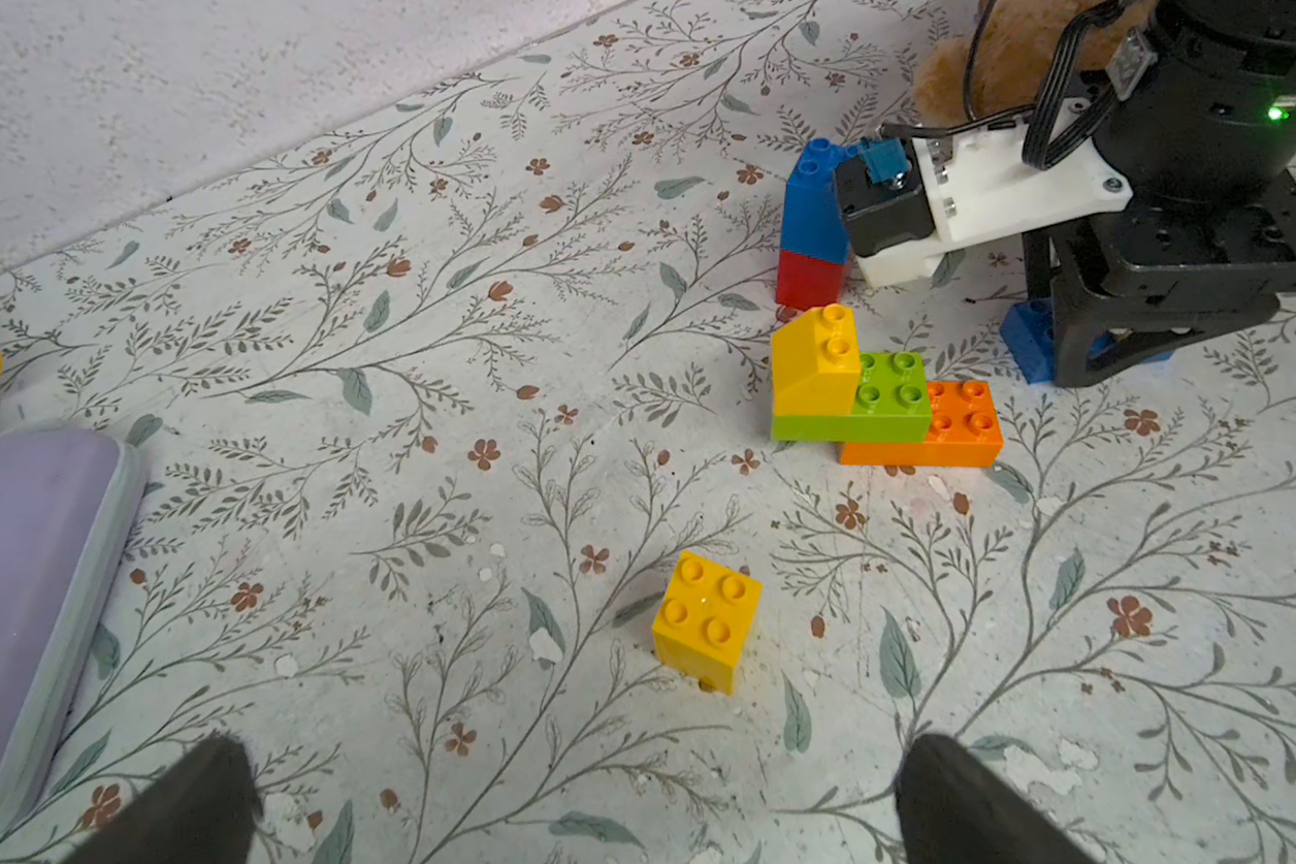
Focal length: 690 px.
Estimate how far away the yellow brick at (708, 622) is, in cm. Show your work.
Real span: about 3.2 cm
Edge pixels: (661, 605), (747, 637)
Span in pixels = sqrt((747 - 661)^2 + (637 - 605)^2) = 92 px
Distance = focal length * real span / span in pixels = 690 * 3.2 / 92 = 24.0 cm
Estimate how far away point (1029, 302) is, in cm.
31.8
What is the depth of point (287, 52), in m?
0.513
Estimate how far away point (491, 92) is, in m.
0.523
